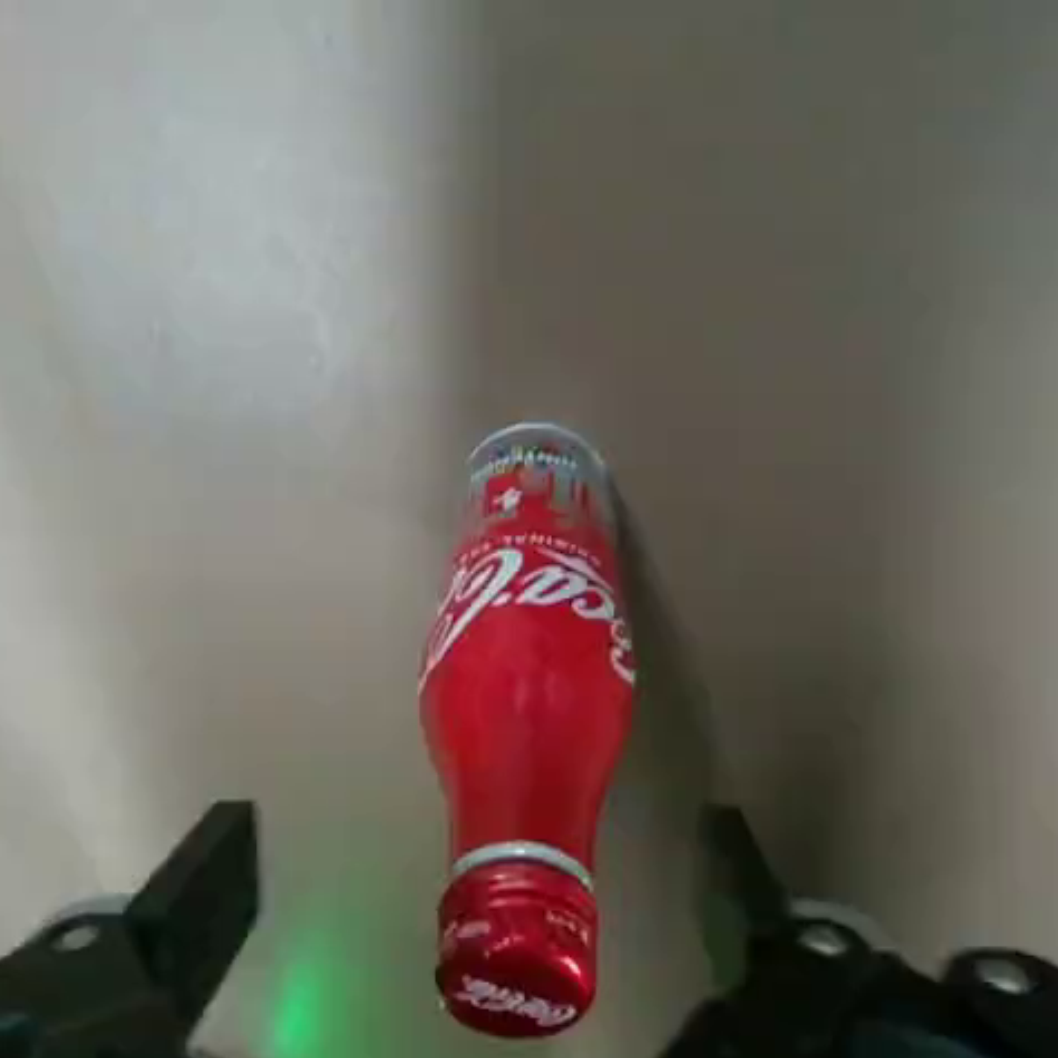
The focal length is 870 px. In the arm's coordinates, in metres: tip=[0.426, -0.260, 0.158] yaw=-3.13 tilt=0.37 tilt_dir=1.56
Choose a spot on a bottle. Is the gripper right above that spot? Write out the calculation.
Bottle: at (525, 695)
Where the gripper would land: (491, 736)
Error right in the image ≈ 0.007 m
Error up in the image ≈ 0.002 m
Image right, in the arm's axes = (cos(yaw), sin(yaw)) = (cos(-3.13), sin(-3.13)) = (-1.000, -0.012)
Image up, in the arm's axes = (-sin(yaw), cos(yaw)) = (0.012, -1.000)
Move = error right × image right + error up × image up = 0.007 × (-1.000, -0.012) + 0.002 × (0.012, -1.000) = (-0.007, -0.002) m
Target = tip + move = (0.426, -0.260) + (-0.007, -0.002) = (0.419, -0.262) m
Length of the move = √((-0.007)² + (-0.002)²) = 0.007 m
Lined up (within 0.02 m)? 0.007 < 0.02, so yes
